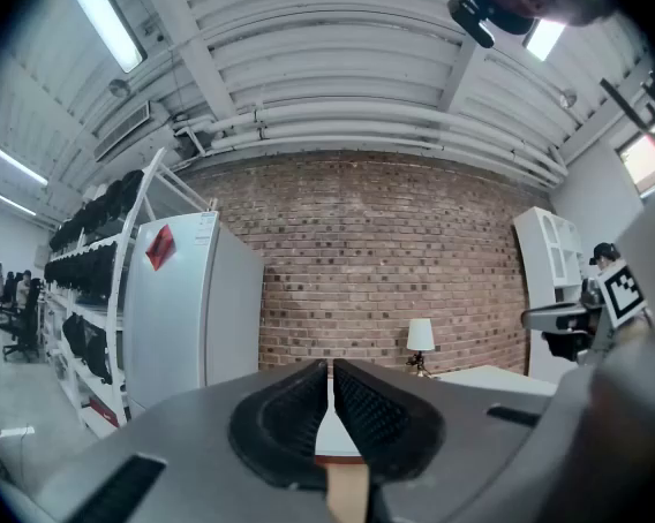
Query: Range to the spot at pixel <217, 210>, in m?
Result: 1.339 metres
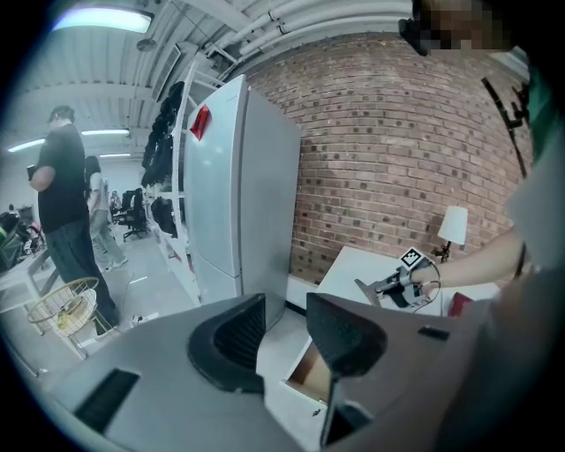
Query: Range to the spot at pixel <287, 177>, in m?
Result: 0.773 metres
